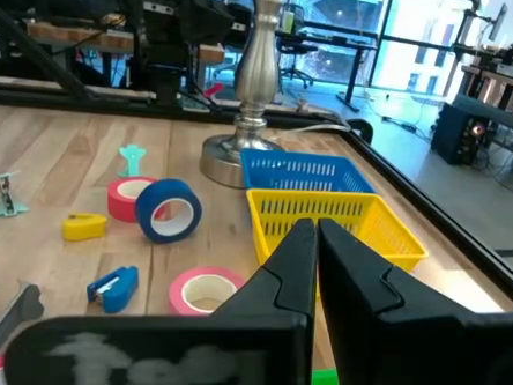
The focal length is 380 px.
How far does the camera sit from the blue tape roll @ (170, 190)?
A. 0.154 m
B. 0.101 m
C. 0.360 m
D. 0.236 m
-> C
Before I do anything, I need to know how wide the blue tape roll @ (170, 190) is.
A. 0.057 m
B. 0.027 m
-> A
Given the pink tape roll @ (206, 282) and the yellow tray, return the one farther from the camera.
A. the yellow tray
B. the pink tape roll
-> A
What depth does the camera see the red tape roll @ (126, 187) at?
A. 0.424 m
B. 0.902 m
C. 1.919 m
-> A
